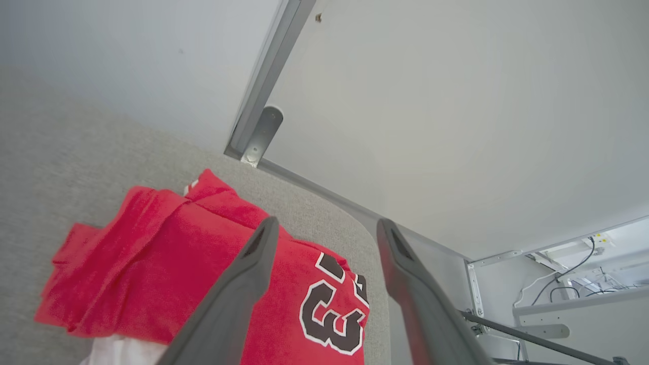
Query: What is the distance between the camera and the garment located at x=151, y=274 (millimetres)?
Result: 164 millimetres
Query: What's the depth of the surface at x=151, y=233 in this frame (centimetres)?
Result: 17 centimetres
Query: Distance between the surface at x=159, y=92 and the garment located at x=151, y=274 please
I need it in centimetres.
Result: 36 centimetres
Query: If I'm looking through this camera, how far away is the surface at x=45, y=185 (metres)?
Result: 0.18 metres
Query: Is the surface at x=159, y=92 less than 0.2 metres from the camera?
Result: No
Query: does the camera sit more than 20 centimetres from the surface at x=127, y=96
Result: Yes
